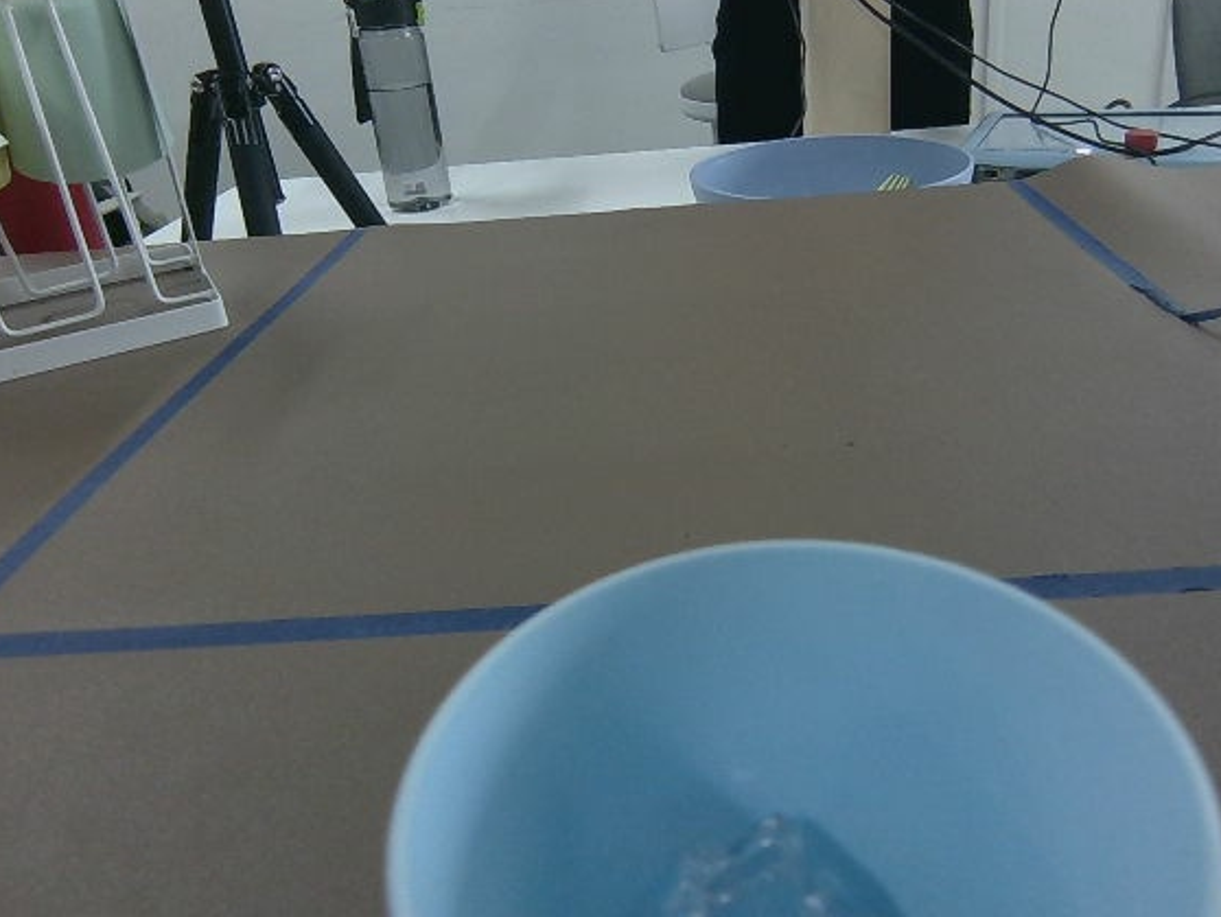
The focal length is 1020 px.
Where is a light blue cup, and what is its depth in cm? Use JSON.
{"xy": [810, 743], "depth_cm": 13.6}
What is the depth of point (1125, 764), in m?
0.112
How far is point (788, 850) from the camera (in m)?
0.139
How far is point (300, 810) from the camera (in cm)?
21.2
